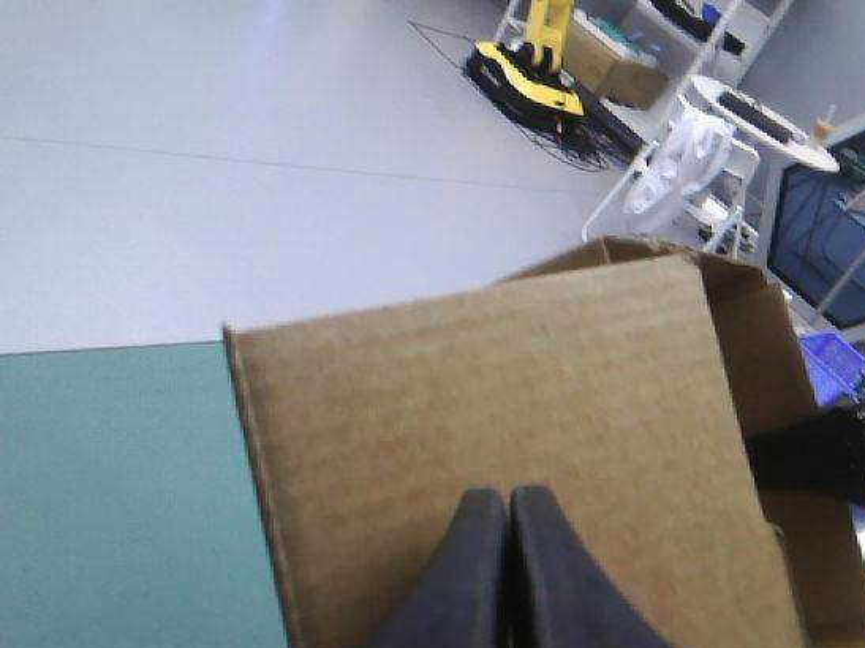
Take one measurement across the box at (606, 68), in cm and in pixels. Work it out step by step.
Actual size ≈ 19.1 cm
Opposite edges: (592, 89), (619, 51)
Apparent size = √((619 - 592)² + (89 - 51)²) = 47 px
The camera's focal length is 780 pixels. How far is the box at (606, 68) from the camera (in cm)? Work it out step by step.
Depth = focal length · actual size / apparent size = 780 · 19.1 / 47 = 317.0 cm
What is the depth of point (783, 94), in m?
3.273
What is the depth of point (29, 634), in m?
0.447
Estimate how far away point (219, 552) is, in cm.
55.1
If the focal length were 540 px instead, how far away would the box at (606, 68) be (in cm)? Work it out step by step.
Depth = focal length · actual size / apparent size = 540 · 19.1 / 47 = 219.4 cm
